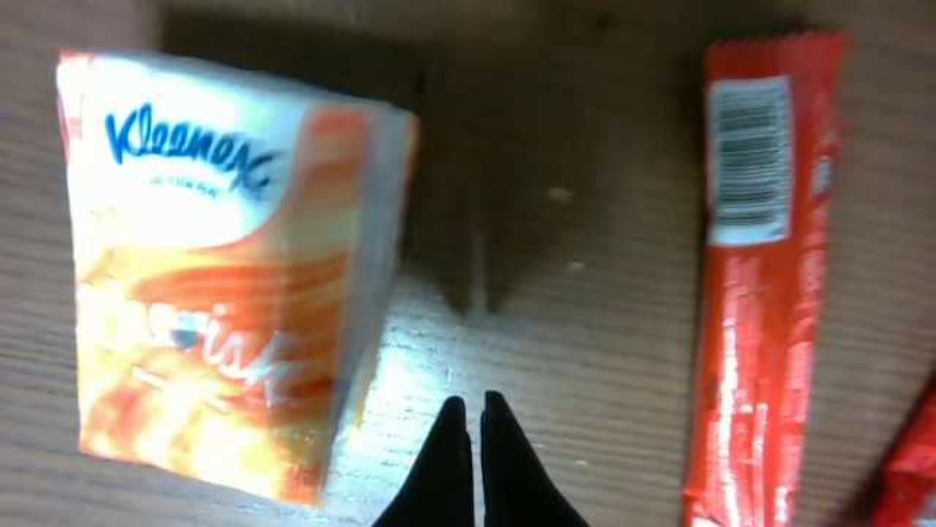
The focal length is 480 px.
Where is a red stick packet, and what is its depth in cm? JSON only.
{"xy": [761, 278], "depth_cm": 10.2}
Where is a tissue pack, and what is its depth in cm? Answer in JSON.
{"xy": [220, 278], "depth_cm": 7.3}
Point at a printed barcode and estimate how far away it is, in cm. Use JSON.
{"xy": [749, 161], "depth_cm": 9.5}
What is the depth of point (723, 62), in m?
0.091
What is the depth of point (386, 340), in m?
0.115
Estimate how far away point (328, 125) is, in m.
0.069
